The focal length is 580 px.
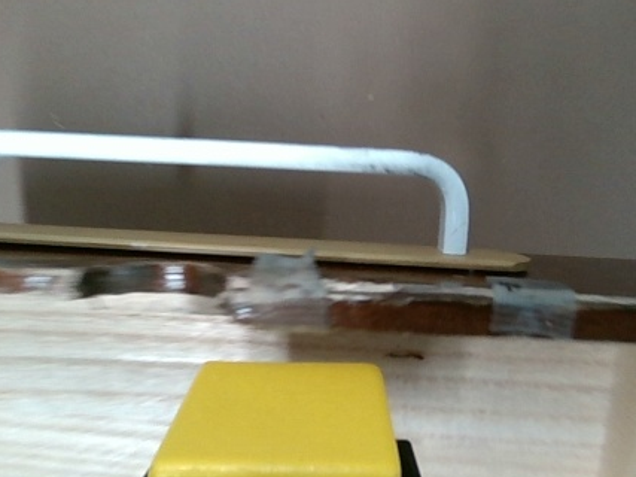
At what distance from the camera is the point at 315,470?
0.363 ft

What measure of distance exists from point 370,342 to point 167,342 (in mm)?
78

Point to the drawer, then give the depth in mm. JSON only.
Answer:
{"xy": [298, 351], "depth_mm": 219}

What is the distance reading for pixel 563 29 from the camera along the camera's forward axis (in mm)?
299

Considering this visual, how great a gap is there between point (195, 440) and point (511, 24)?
0.884 ft

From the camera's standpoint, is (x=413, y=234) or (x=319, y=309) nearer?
(x=319, y=309)

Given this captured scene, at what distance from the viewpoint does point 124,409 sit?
0.750 ft

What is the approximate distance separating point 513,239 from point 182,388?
199 mm

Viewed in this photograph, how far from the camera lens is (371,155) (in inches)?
6.85

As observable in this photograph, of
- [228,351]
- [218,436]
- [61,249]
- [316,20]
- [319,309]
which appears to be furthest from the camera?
[316,20]

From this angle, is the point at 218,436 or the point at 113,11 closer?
the point at 218,436

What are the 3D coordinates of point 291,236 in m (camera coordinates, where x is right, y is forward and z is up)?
(-0.015, 0.333, 0.001)

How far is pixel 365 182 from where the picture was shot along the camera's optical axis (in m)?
0.323

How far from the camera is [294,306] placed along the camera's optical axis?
0.146 meters

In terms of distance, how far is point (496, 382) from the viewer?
21.5cm

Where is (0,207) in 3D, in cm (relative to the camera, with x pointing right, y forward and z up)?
(-18.7, 34.3, 1.8)

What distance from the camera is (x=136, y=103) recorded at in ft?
1.065
